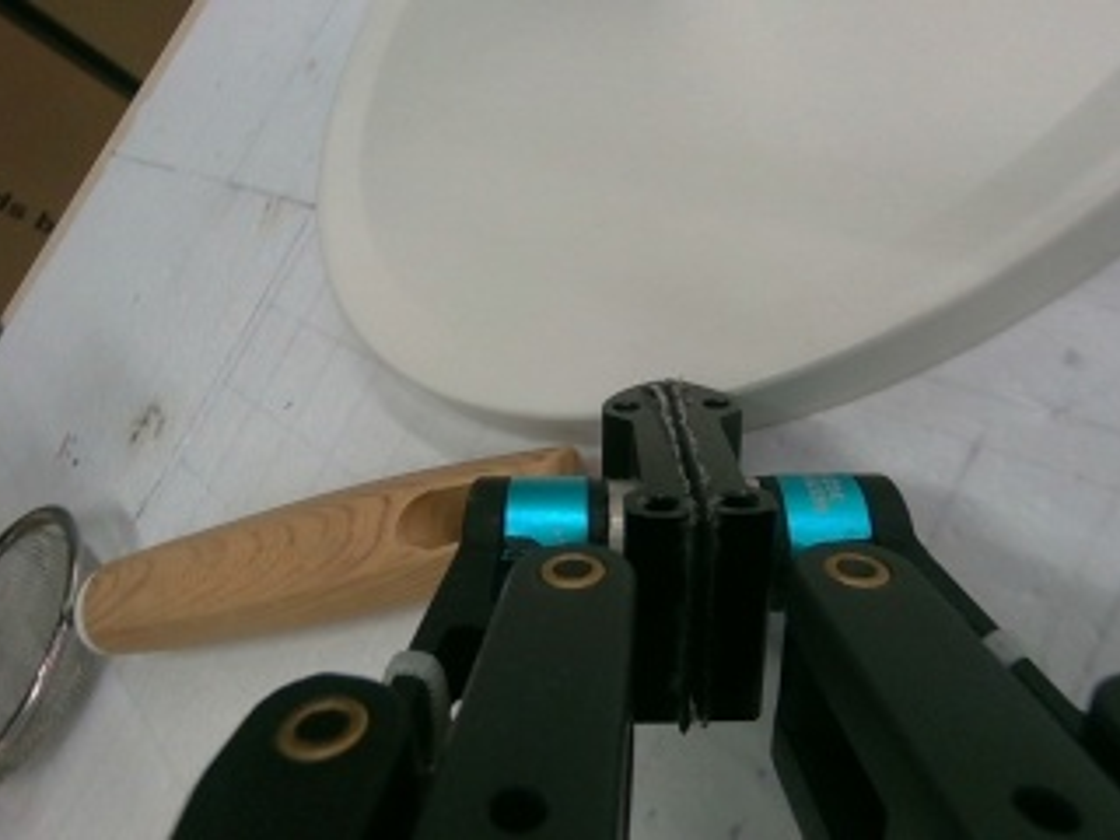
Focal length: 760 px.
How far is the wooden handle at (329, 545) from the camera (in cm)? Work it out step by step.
True size ≈ 2.1 cm
Opposite edges: (318, 500), (347, 615)
Size in pixels = √((347 − 318)² + (615 − 500)²) = 119 px
Distance = focal length × true size ÷ size in pixels = 760 × 2.1 ÷ 119 = 13.4 cm
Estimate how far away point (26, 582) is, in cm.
22.2
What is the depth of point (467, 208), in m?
0.154
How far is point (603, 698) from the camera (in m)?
0.050
